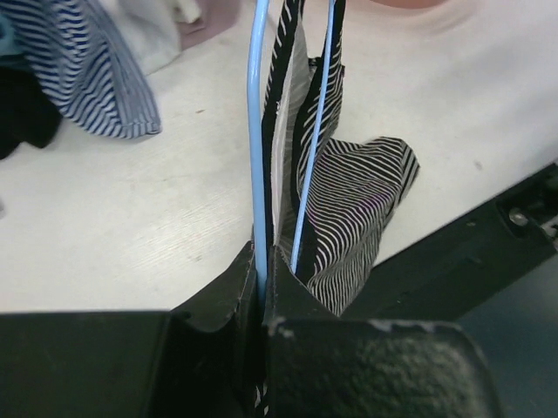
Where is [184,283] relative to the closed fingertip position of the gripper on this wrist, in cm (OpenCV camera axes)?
(-13.2, 8.7, 35.6)

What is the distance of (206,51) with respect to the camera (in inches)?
22.08

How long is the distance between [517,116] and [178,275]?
2.094 feet

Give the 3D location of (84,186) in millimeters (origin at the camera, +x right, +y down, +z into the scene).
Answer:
(-289, -39, 510)

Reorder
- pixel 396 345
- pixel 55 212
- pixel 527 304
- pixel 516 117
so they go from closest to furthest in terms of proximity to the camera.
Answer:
1. pixel 396 345
2. pixel 55 212
3. pixel 527 304
4. pixel 516 117

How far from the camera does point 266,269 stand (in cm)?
11.1

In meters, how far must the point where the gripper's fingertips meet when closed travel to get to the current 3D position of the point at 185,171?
0.412

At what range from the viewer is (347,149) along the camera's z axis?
0.549 meters

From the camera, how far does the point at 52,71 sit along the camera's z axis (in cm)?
42.0

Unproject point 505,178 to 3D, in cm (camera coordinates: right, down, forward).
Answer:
(39.1, -6.0, 58.2)

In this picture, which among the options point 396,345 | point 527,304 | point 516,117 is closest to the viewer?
point 396,345

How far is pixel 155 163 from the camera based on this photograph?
0.526 meters

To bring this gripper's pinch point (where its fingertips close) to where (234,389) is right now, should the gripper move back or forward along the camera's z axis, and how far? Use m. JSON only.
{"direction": "back", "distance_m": 0.086}

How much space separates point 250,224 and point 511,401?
491mm

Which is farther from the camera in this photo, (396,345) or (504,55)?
(504,55)

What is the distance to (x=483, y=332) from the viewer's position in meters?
0.540

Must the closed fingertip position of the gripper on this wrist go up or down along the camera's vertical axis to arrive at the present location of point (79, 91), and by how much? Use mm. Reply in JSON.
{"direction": "up", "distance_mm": 182}

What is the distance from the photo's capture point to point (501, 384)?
53.0 centimetres

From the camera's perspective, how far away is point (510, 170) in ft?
1.919

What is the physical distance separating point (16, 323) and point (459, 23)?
0.774 meters

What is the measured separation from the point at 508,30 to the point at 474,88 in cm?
14.3

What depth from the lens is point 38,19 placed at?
1.227 feet

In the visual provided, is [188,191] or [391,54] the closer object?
[188,191]

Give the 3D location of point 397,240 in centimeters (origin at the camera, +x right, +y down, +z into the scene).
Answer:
(19.2, 4.5, 54.7)

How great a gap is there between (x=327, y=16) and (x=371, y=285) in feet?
1.519

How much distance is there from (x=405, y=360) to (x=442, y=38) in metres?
0.724
